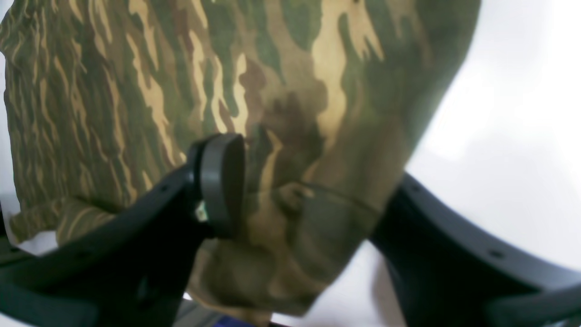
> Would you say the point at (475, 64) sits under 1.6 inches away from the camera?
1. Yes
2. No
2
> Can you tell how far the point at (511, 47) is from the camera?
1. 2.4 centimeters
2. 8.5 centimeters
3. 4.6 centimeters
2
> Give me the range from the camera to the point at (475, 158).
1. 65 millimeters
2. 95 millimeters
2
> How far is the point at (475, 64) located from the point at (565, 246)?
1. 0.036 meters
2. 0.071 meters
2
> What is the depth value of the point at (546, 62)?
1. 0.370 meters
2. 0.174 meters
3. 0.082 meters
3
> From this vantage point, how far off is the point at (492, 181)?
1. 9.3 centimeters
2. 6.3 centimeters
1
